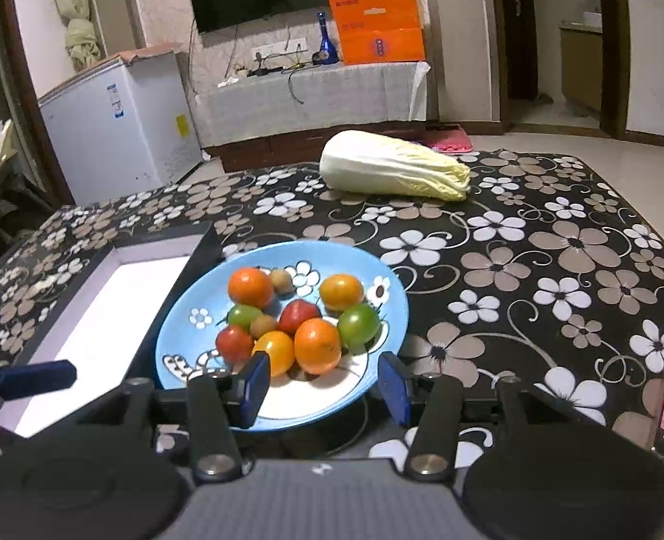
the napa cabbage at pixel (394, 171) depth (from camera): 45.5 cm
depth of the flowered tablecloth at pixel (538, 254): 34.4 cm
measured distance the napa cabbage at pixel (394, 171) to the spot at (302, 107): 148.6 cm
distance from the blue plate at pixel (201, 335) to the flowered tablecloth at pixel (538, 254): 34.9 cm
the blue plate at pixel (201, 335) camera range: 30.9 cm
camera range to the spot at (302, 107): 173.9 cm
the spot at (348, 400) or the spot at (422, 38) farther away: The spot at (422, 38)
